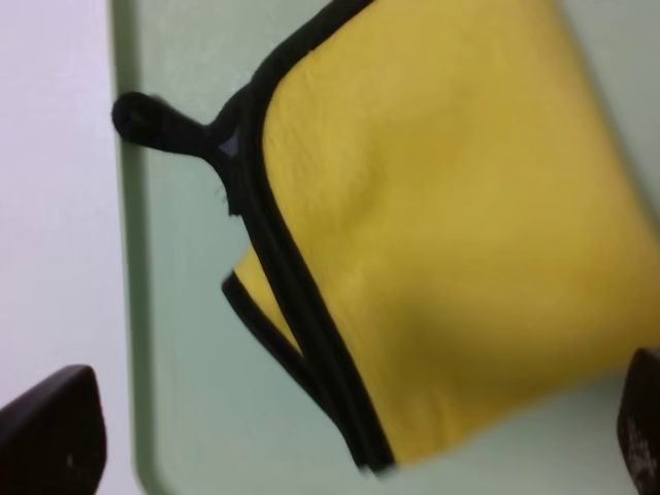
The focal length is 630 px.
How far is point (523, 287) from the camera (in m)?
0.24
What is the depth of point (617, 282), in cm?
23.5
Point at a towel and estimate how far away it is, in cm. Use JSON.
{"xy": [443, 237], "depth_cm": 24.3}
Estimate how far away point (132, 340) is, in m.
0.29
